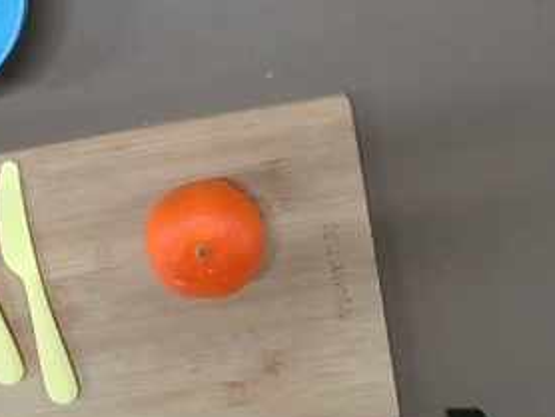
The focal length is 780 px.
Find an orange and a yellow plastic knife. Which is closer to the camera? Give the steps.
Orange: pixel (204, 234), depth ≈ 47.1 cm
Yellow plastic knife: pixel (12, 220), depth ≈ 51.8 cm
Compare the depths: 47.1 < 51.8
Closer to the camera: orange
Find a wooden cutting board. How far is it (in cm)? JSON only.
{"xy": [280, 364], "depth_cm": 54.2}
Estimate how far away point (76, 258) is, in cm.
52.7
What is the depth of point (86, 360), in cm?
54.1
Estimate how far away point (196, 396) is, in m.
0.55
